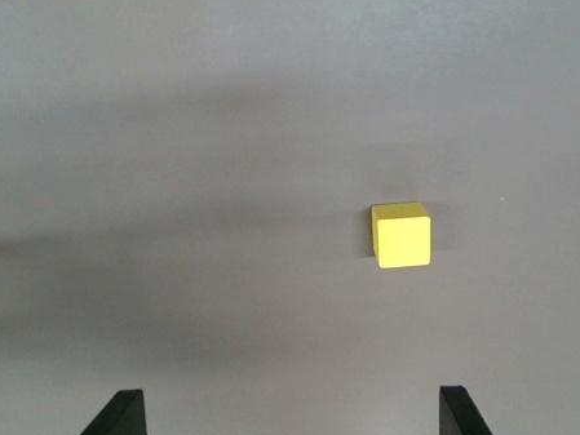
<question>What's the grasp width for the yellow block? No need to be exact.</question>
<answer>5 cm</answer>
